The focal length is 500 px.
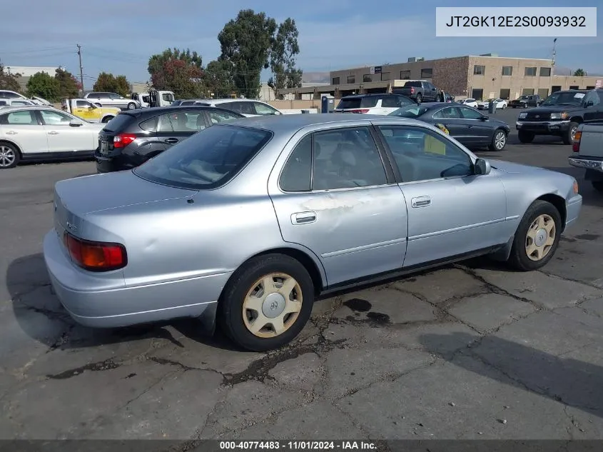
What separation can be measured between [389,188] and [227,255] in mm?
1472

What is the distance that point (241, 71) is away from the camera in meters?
63.6

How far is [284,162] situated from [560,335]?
244 cm

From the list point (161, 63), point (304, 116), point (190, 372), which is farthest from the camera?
point (161, 63)

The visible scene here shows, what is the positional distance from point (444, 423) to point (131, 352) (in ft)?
7.06

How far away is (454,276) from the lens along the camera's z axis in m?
4.98

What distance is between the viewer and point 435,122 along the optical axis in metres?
14.2

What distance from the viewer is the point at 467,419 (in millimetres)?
2820

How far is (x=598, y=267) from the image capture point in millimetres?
5285

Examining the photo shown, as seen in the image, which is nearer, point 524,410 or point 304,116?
point 524,410

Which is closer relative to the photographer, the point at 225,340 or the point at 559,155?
the point at 225,340

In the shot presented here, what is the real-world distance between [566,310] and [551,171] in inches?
62.5

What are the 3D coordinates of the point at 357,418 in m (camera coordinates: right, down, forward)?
(0.32, 1.08, 2.84)

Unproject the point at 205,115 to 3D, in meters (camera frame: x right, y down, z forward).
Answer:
(-1.87, -2.15, 9.77)

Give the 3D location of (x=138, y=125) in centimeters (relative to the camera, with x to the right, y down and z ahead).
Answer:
(-287, -177, 888)

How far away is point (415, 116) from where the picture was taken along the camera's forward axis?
14281 millimetres

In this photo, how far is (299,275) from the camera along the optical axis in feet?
11.5

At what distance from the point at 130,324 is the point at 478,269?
3.53m

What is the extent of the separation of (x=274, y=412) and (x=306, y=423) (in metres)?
0.21

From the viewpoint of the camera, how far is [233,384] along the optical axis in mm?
3170

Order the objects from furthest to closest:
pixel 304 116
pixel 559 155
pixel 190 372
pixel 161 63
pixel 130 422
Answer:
pixel 161 63 → pixel 559 155 → pixel 304 116 → pixel 190 372 → pixel 130 422

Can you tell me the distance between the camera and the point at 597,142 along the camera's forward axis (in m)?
7.92

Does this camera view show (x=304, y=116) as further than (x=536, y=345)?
Yes
